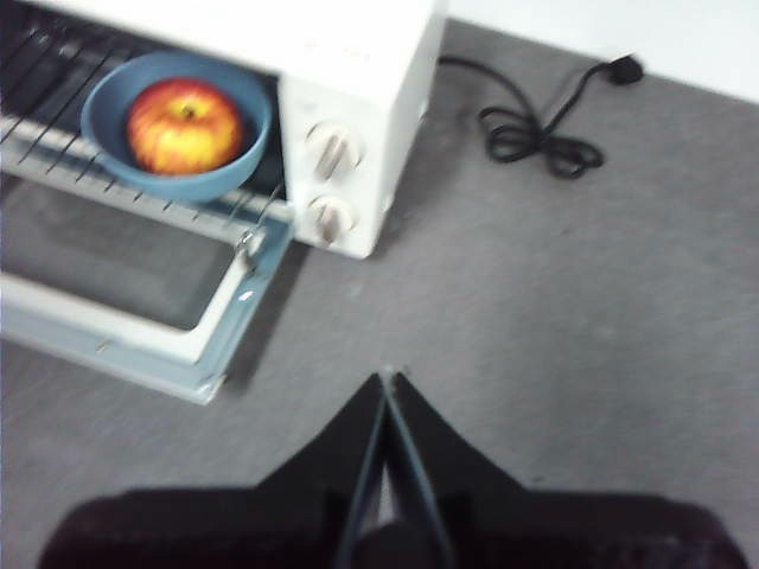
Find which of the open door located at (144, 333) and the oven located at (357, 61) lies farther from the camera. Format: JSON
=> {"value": "open door"}
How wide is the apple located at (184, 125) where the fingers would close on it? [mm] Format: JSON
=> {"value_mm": 77}
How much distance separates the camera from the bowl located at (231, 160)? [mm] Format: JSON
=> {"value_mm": 377}
